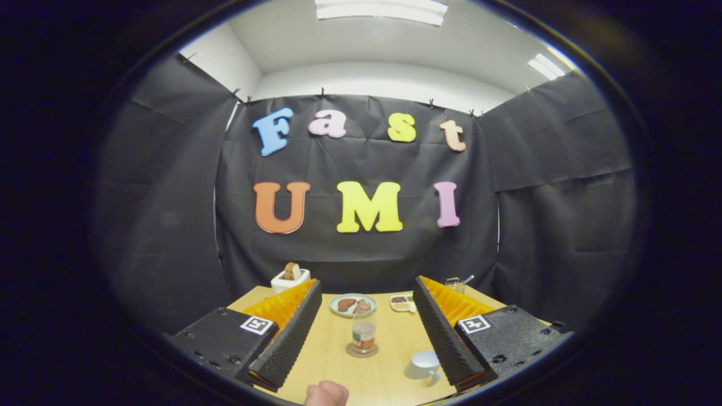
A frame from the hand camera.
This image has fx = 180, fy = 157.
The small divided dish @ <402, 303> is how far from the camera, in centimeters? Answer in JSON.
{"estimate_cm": 67.1}
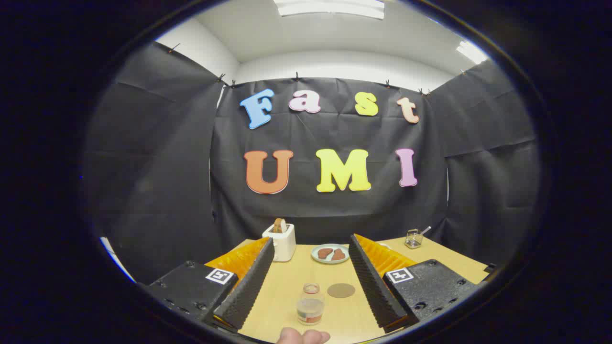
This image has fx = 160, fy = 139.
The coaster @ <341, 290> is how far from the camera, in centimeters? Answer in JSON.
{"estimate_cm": 37.7}
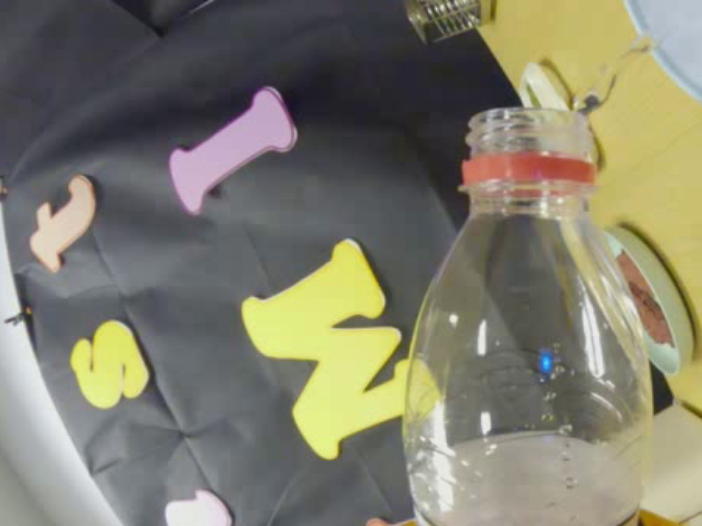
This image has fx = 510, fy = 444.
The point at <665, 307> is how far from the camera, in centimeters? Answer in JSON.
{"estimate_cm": 38.8}
